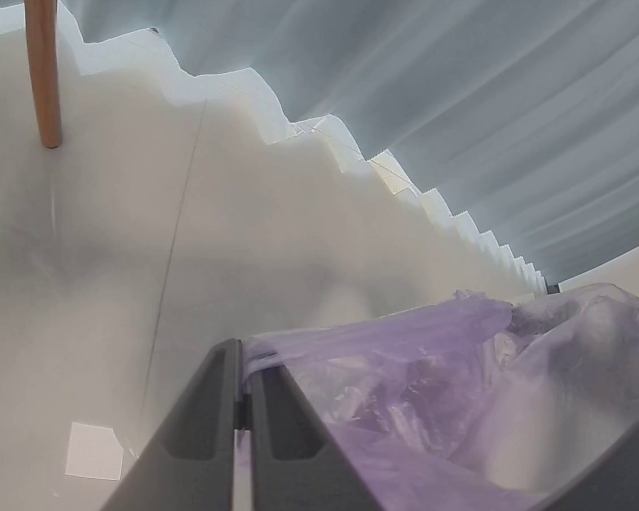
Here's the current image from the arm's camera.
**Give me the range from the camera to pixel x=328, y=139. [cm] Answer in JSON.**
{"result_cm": 62.4}

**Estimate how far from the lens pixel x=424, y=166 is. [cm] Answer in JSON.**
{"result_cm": 71.3}

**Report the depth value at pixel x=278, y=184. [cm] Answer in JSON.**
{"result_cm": 47.8}

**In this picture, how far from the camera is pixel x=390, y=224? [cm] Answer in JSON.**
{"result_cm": 67.6}

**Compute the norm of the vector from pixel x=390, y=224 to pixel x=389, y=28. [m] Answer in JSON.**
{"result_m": 0.418}

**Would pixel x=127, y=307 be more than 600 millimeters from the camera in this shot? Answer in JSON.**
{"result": false}

